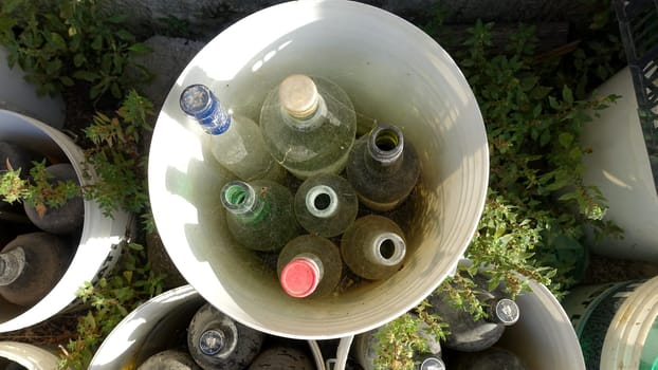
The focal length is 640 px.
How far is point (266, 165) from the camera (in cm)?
68.6
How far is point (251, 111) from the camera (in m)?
0.697
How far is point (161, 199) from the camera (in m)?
0.596
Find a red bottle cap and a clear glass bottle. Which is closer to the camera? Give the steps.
Red bottle cap: at (299, 277), depth ≈ 54.0 cm
Clear glass bottle: at (231, 136), depth ≈ 65.0 cm
Depths: 54.0 < 65.0
Answer: red bottle cap
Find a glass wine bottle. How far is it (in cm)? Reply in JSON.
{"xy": [309, 125], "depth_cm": 60.6}
